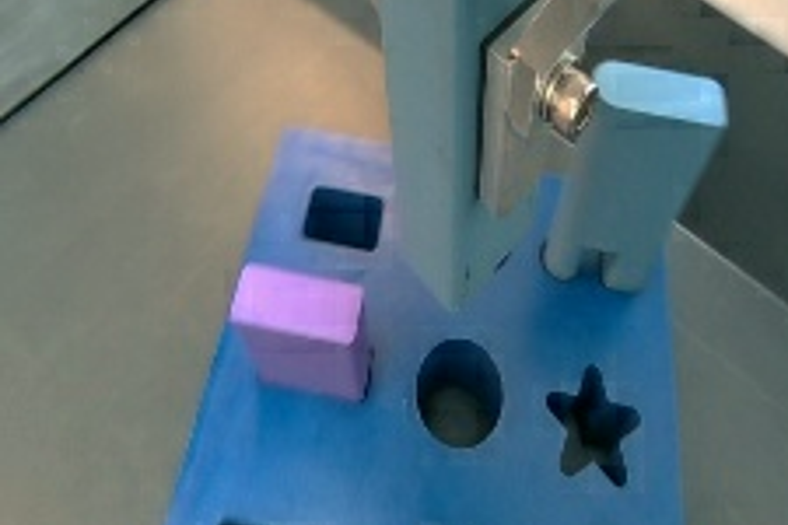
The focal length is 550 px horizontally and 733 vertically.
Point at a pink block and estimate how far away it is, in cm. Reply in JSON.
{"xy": [302, 330], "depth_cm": 22.1}
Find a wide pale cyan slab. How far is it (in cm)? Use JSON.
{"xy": [642, 162], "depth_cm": 23.0}
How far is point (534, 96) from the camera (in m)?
0.12
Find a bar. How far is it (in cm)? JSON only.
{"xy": [439, 75], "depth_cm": 12.4}
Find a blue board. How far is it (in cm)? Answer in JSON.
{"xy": [334, 495], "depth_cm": 24.3}
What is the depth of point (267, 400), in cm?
26.0
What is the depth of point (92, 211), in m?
0.36
